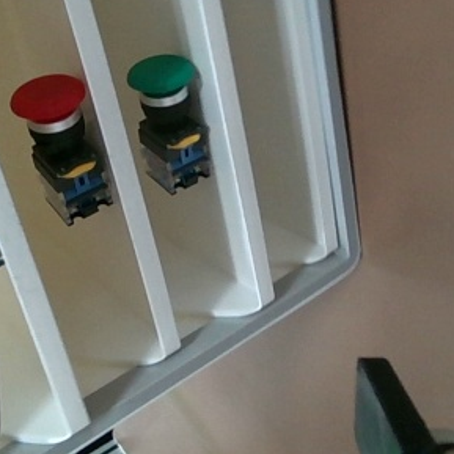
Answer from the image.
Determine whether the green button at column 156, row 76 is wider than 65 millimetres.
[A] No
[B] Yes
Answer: A
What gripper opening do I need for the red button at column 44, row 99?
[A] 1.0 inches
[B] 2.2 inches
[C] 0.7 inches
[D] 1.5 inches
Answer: D
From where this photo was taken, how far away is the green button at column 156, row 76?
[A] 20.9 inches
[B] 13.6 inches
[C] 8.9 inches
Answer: B
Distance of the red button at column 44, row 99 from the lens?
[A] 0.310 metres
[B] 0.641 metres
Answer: A
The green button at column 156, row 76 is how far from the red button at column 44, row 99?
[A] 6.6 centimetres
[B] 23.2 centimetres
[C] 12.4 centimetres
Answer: A
